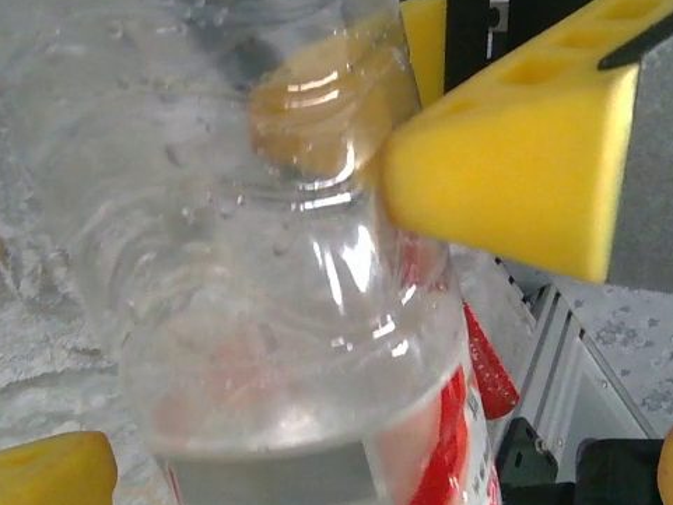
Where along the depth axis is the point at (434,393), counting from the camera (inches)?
Estimated at 3.5 inches.
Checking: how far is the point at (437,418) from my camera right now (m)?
Depth: 0.090 metres.
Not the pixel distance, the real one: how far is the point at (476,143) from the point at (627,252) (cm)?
Straight line: 3.3 centimetres.
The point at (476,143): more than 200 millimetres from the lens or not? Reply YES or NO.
NO
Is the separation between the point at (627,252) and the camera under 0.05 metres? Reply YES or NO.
NO
